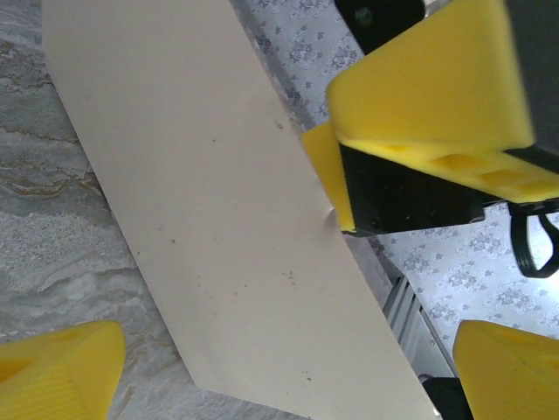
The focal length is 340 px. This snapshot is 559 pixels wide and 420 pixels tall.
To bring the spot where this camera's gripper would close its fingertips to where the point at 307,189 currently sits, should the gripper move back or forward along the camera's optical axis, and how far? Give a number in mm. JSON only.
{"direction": "forward", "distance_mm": 41}

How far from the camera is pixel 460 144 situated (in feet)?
0.232

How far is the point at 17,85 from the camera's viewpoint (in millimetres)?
277

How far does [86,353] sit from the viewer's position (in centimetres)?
7.7

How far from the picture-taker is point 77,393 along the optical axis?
74mm

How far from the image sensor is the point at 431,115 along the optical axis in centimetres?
7.2

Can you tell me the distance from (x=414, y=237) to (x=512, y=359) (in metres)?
0.618

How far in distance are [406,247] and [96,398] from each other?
2.142 ft

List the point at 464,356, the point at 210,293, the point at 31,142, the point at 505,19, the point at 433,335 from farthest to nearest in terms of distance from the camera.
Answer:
the point at 433,335 > the point at 31,142 > the point at 210,293 > the point at 464,356 > the point at 505,19

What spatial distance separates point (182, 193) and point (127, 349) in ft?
0.502

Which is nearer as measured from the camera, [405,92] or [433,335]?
[405,92]

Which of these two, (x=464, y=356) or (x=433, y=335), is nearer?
(x=464, y=356)

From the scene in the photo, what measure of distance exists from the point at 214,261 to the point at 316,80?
0.524 metres

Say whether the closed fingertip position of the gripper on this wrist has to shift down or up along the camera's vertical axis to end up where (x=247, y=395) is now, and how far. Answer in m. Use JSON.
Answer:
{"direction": "down", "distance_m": 0.091}

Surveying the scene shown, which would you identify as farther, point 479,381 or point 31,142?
point 31,142

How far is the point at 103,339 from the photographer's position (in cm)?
8.4

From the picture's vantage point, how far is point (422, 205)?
15.8cm

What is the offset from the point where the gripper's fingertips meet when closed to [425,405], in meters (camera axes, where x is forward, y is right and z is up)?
(0.039, 0.054, -0.041)

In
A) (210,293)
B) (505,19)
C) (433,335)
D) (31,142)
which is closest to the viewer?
(505,19)

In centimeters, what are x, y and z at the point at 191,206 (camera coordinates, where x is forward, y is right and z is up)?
(19.5, -5.2, 0.2)

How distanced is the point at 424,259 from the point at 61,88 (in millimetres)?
623

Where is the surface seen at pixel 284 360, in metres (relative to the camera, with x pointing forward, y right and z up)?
(0.186, 0.000, -0.081)

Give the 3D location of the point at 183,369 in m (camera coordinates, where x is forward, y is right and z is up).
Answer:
(0.296, -0.087, -0.138)

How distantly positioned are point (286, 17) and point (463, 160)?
0.635 metres

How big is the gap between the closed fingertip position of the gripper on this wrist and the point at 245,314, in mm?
108

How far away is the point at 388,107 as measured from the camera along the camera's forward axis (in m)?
0.076

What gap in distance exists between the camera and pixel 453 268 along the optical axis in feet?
2.084
